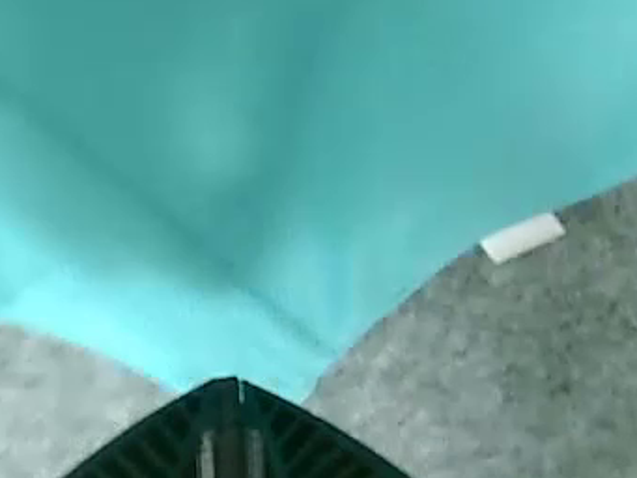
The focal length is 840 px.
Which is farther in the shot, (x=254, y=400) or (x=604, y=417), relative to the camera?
(x=604, y=417)

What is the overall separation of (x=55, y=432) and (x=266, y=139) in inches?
3.10

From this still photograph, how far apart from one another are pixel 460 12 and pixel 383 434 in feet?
0.29

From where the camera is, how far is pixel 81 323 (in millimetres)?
168

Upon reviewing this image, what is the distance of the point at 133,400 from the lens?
0.18 metres

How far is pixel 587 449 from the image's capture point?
0.19 meters

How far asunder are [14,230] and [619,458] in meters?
0.14

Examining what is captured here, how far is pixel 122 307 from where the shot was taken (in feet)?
0.55

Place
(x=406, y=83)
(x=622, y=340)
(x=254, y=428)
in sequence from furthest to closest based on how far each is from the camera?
(x=622, y=340)
(x=406, y=83)
(x=254, y=428)

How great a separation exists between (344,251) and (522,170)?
0.121 feet

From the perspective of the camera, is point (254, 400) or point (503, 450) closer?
point (254, 400)

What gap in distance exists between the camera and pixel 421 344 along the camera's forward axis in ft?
0.57

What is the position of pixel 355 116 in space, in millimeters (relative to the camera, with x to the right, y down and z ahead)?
(7, -22, 155)

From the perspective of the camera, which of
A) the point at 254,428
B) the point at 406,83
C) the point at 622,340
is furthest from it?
the point at 622,340

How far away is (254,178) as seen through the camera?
0.521 feet

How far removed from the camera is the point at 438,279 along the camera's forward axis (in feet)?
0.56

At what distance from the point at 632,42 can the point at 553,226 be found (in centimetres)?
3.6

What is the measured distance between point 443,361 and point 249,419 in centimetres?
6.8

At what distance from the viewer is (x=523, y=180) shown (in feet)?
0.53

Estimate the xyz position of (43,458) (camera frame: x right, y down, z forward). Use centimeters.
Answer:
(-6.0, 4.8, 18.0)

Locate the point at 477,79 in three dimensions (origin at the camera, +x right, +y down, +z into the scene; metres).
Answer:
(0.029, -0.029, 0.154)

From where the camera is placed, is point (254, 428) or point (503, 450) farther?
point (503, 450)

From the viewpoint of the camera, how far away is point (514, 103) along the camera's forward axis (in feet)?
0.51
